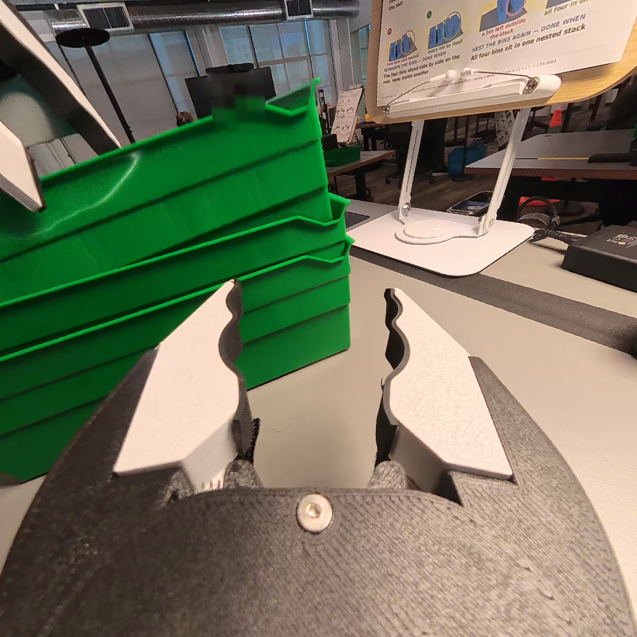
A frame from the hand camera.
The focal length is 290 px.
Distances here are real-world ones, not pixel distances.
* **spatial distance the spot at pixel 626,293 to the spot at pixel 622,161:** 134.6cm.
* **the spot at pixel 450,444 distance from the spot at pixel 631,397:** 20.3cm.
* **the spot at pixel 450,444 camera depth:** 6.7cm.
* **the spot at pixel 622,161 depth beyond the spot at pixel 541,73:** 82.7cm.
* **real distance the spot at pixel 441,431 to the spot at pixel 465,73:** 42.0cm.
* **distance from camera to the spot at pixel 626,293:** 25.9cm.
